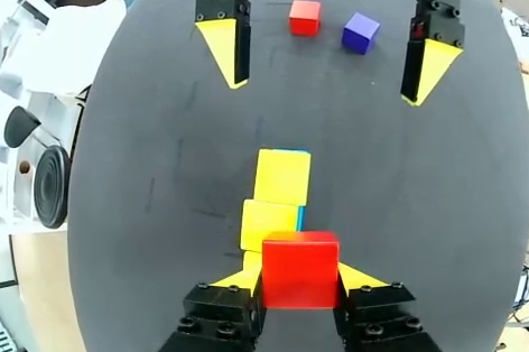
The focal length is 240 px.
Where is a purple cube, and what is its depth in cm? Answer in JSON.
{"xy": [361, 28], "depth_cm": 20.6}
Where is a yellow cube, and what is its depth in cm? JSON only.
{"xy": [284, 170], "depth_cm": 13.9}
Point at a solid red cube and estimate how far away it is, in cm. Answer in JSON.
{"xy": [299, 258], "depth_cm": 9.5}
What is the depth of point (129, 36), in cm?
25.3
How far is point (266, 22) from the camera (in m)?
0.24
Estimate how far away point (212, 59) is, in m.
0.24
